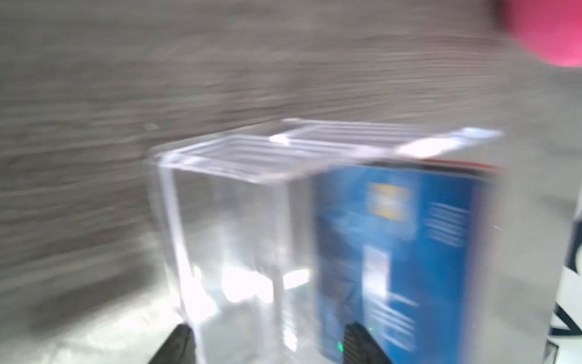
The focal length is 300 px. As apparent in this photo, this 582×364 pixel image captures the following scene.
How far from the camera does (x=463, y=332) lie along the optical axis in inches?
4.04

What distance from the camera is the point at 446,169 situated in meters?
0.088

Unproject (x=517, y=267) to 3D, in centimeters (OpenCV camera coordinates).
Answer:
(25.3, 9.0, 36.6)

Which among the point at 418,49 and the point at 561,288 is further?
the point at 561,288

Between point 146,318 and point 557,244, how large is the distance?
0.562m

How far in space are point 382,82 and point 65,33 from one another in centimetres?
13.4

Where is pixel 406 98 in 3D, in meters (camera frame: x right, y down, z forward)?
(0.062, -0.043, 0.171)

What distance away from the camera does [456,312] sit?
101mm

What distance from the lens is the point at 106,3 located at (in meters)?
0.078

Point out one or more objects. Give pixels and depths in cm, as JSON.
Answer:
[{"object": "blue card", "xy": [397, 260], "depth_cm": 10.4}]

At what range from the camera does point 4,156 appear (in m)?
0.071

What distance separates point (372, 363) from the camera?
0.258 ft

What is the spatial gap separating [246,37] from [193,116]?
0.108 feet

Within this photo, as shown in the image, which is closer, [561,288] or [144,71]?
[144,71]

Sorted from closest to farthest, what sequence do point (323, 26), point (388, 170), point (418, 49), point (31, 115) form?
point (31, 115) → point (388, 170) → point (323, 26) → point (418, 49)

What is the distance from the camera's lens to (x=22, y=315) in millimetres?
81

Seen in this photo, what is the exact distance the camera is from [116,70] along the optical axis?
82mm

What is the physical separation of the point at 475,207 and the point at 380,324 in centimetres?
5.5
